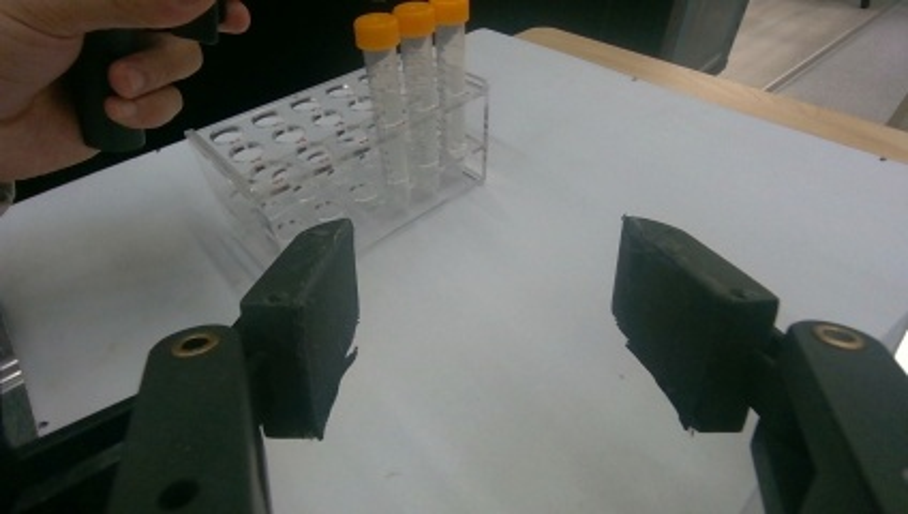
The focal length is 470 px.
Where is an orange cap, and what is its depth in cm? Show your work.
Position in the image: (373, 26)
Edge pixels: (356, 32), (397, 32)
Size in pixels = 397 - 356 = 41 px
Physical size ~ 1.9 cm
Distance = focal length * physical size / size in pixels = 470 * 1.9 / 41 = 21.8 cm
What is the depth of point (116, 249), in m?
0.292
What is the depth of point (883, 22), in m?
2.351
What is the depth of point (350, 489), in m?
0.186
